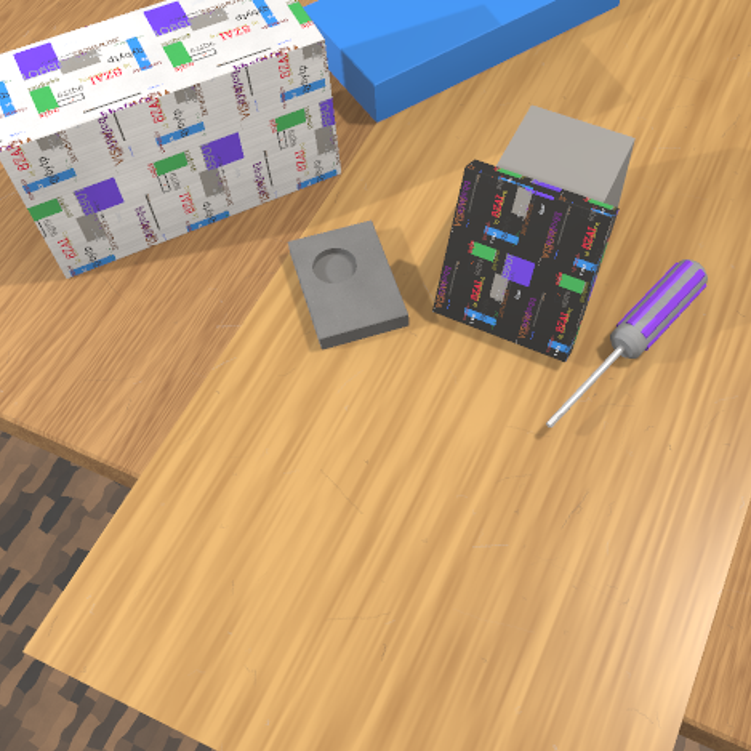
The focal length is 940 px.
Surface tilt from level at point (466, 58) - 90 deg
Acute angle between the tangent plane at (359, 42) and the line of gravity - 90 deg
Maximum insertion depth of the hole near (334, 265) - 5 mm
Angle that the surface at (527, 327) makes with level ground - 62 deg
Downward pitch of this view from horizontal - 59 deg
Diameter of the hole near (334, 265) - 27 mm
